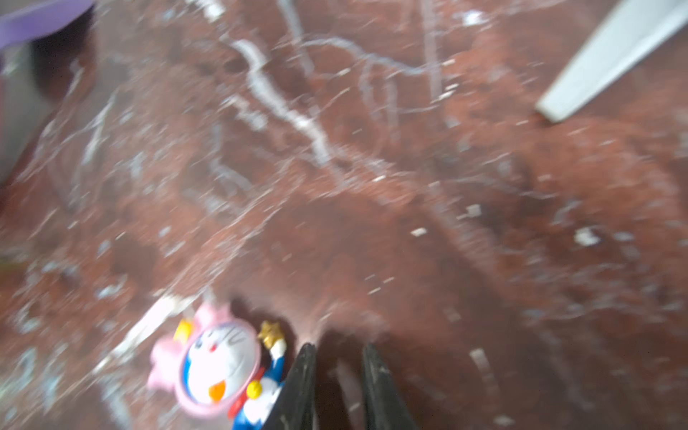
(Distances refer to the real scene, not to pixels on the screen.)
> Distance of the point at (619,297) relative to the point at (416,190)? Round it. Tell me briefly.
approx 8 cm
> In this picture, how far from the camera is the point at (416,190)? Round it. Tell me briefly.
12 cm from the camera.
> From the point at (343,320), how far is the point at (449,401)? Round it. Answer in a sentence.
The distance is about 5 cm.
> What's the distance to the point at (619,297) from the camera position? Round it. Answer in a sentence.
I'd estimate 9 cm.
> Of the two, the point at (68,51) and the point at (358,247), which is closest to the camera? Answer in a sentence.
That's the point at (358,247).
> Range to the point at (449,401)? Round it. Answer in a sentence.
That's 9 cm.
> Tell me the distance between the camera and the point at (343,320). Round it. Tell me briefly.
Approximately 10 cm.
